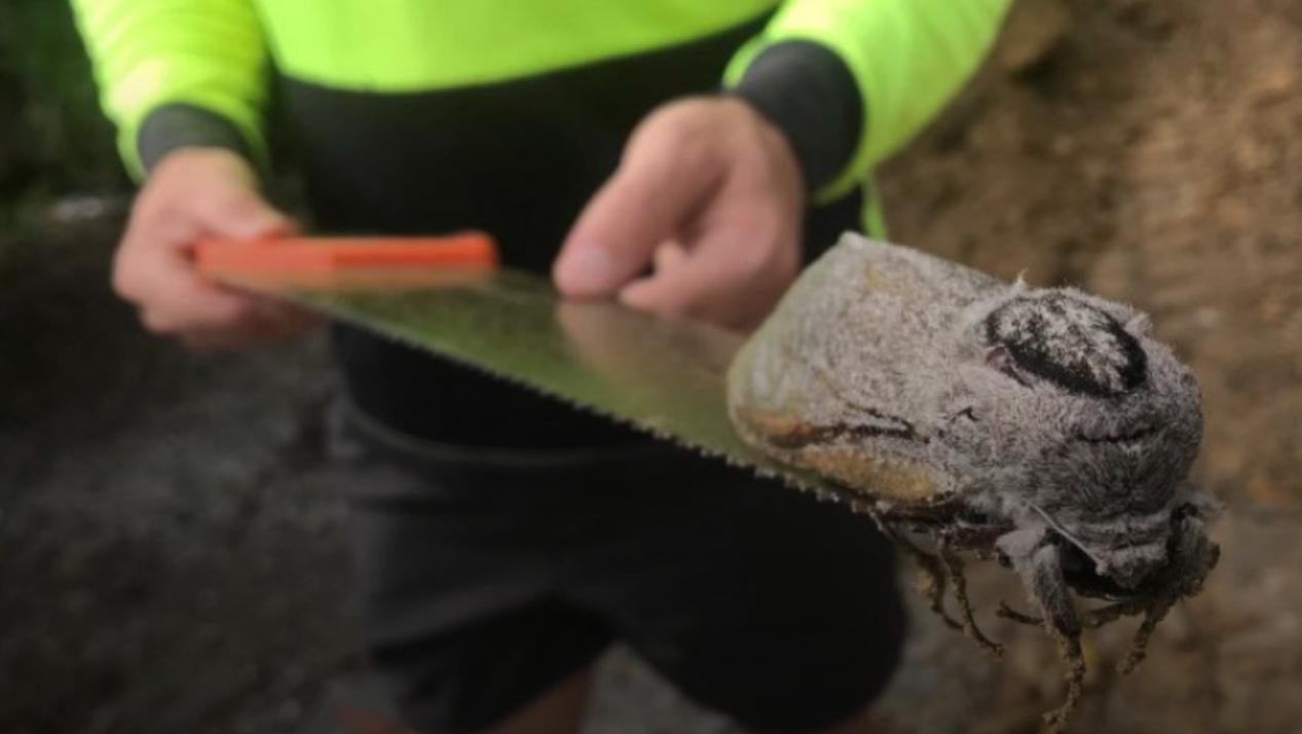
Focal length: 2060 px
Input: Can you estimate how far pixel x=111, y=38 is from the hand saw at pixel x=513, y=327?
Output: ~0.394 m.
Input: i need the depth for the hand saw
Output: ~0.788 m.
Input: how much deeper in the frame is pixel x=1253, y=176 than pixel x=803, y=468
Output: ~0.147 m.
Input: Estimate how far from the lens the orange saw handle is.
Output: ~0.868 m.
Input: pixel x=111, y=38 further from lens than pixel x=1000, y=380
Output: Yes.
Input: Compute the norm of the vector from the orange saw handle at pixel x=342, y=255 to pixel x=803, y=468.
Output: ~0.298 m.
